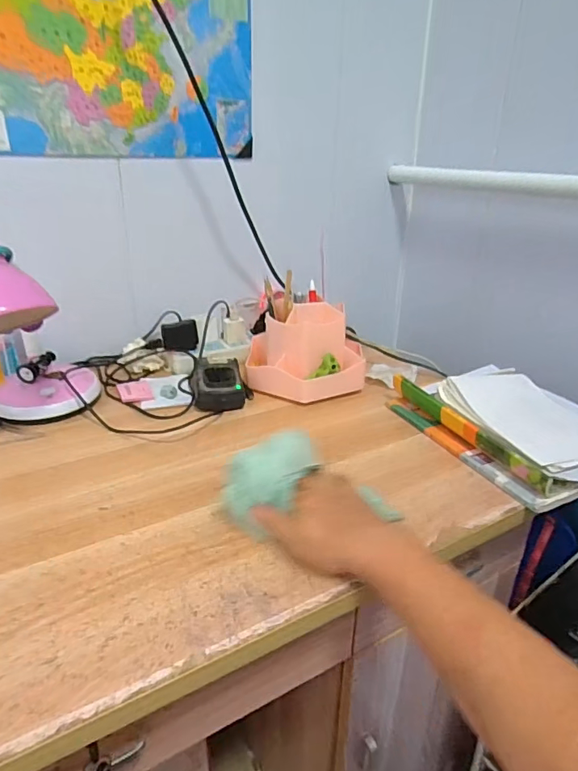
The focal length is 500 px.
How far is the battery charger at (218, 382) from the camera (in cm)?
72.0
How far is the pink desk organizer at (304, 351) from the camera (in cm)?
74.9
